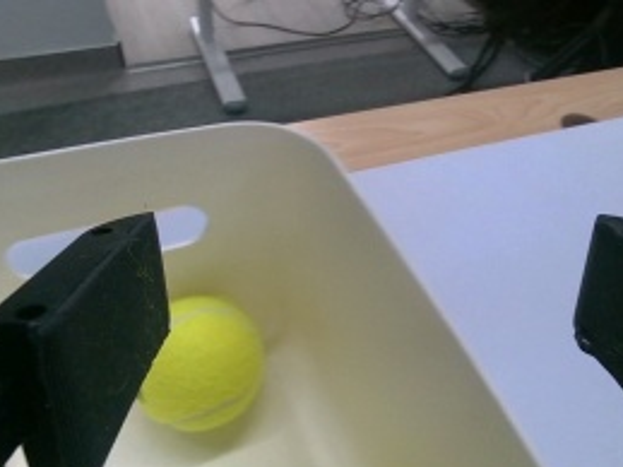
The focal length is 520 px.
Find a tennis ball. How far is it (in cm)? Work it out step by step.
Location: (203, 381)
Edge pixels: (185, 429), (230, 304)
Span in the image = sqrt((230 - 185)^2 + (429 - 304)^2) = 133 px
True span ≈ 6.1 cm
Distance = focal length * true span / span in the image = 520 * 6.1 / 133 = 23.8 cm
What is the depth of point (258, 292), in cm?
28.0
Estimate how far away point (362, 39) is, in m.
1.913
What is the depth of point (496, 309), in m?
0.350
